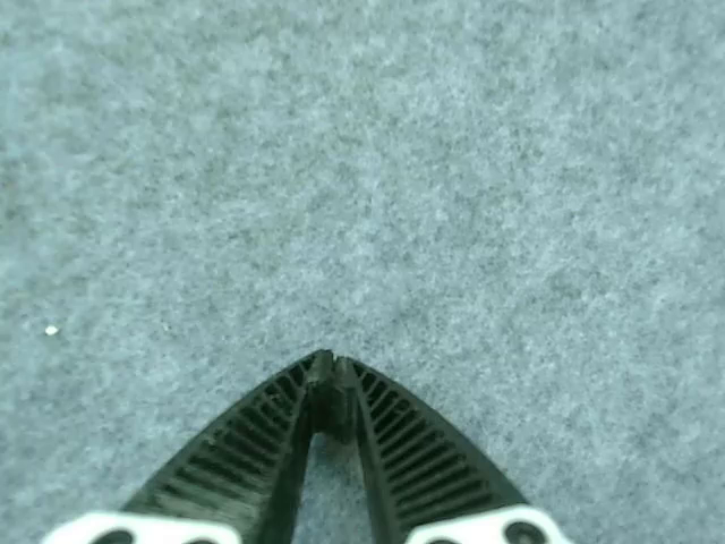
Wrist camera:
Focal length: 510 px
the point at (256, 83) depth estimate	126 mm
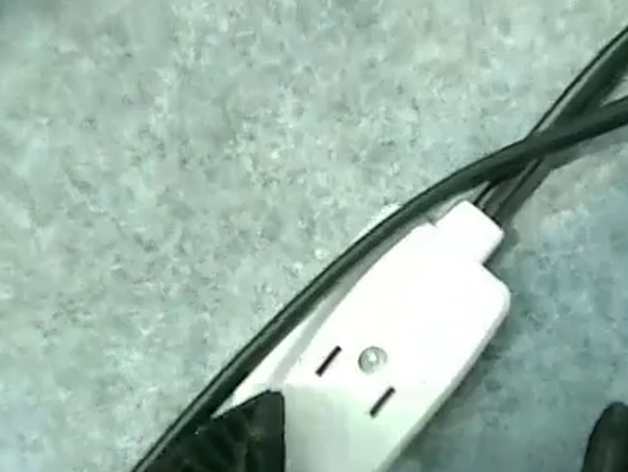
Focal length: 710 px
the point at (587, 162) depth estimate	140 mm
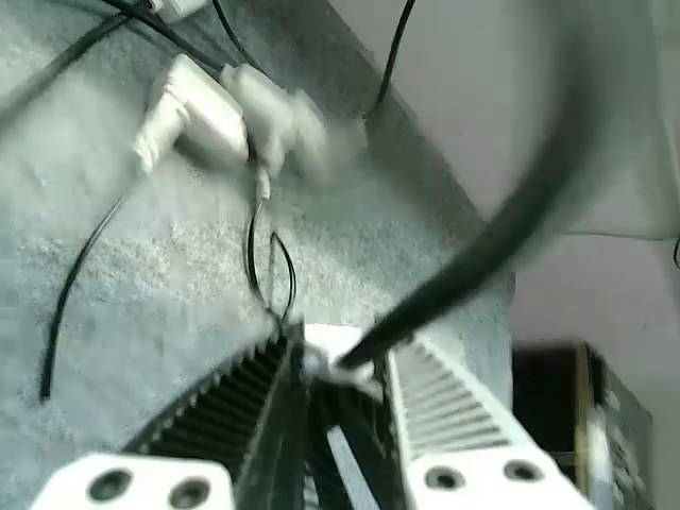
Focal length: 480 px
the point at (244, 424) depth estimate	90 mm
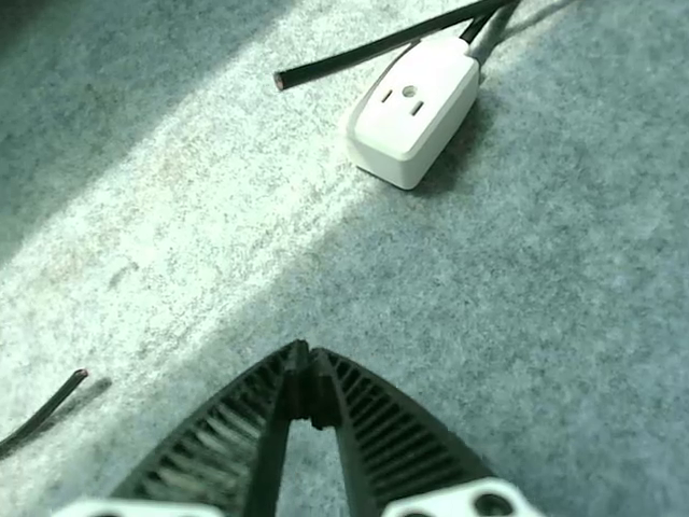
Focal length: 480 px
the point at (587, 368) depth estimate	144 mm
